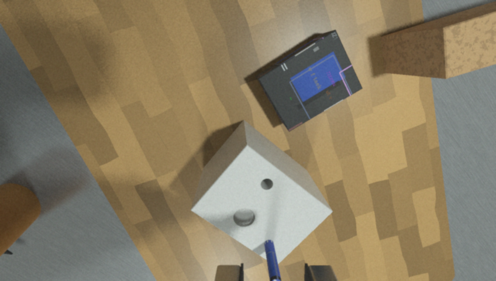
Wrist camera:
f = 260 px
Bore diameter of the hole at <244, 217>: 0.7 inches
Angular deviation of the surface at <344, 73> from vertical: 90 deg
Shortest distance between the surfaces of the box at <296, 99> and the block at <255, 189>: 0.9 inches
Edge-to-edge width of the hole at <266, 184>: 0.4 inches
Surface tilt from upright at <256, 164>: 90 deg
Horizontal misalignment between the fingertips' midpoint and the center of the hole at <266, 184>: 0.4 inches
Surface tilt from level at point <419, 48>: 90 deg
